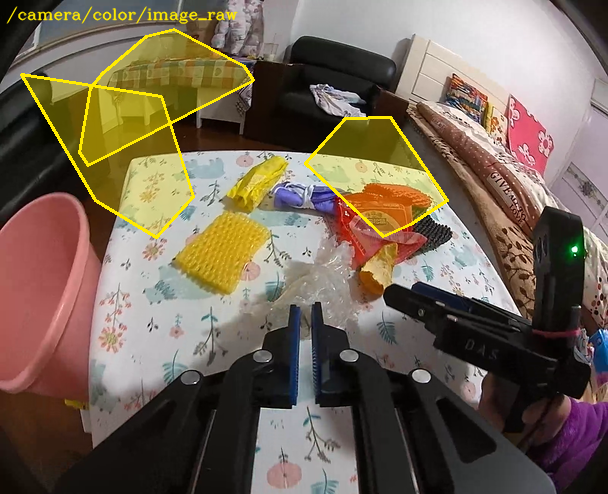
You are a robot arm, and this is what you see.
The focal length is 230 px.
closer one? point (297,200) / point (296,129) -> point (297,200)
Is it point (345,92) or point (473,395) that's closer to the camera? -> point (473,395)
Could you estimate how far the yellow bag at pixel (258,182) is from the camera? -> 24.9 cm
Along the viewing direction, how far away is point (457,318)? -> 10.8 cm
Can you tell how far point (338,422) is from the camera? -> 13.2 cm
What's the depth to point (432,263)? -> 26.5 cm
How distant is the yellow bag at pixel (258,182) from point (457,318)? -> 22.8 cm
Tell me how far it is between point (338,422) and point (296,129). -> 143.2 cm
